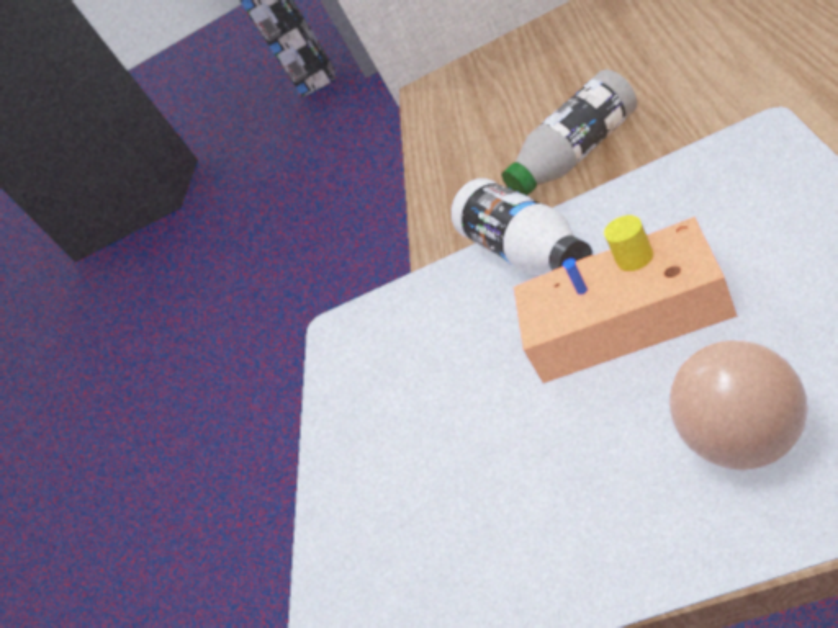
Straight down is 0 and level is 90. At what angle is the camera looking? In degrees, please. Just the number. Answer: 54
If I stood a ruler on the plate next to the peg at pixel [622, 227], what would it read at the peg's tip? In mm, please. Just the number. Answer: 27
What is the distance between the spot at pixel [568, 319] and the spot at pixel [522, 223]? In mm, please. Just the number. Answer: 102
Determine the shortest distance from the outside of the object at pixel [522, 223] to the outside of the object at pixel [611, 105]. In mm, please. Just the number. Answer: 12
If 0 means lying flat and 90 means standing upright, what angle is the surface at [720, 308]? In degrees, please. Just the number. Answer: 90
